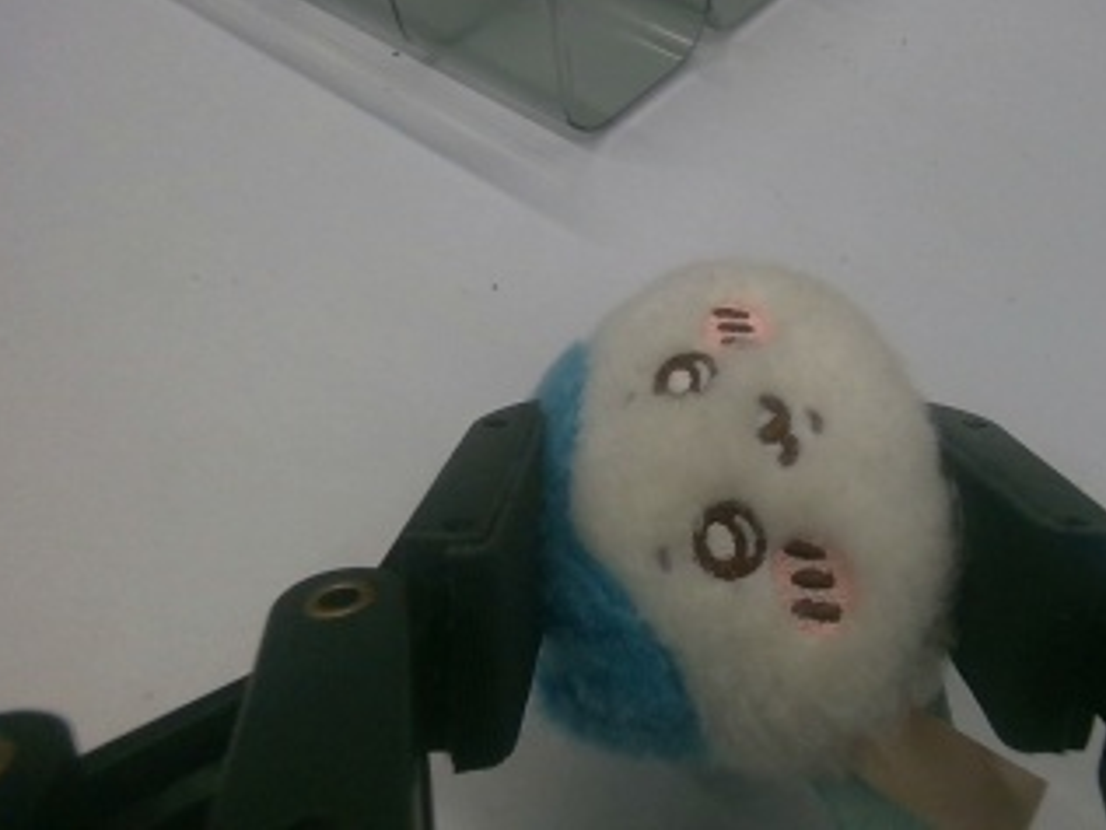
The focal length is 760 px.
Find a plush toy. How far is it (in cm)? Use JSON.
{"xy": [754, 558], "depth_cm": 7.3}
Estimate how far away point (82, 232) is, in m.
0.18
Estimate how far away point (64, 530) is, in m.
0.14
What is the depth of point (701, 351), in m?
0.08
